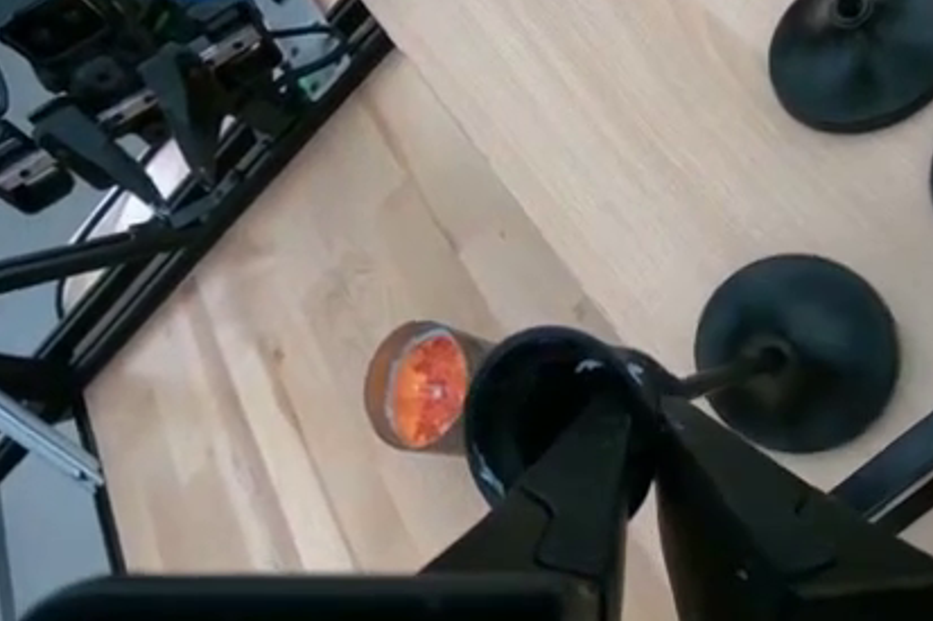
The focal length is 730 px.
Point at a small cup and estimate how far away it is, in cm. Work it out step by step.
Position in the image: (428, 360)
Endpoints: (404, 447), (439, 323)
Size in the image = √((439 - 404)² + (447 - 323)²) = 129 px
Actual size ≈ 7.6 cm
Depth = focal length · actual size / size in the image = 730 · 7.6 / 129 = 43.0 cm
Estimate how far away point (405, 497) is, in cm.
51.3
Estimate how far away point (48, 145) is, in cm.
40.2
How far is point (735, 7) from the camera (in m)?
0.308
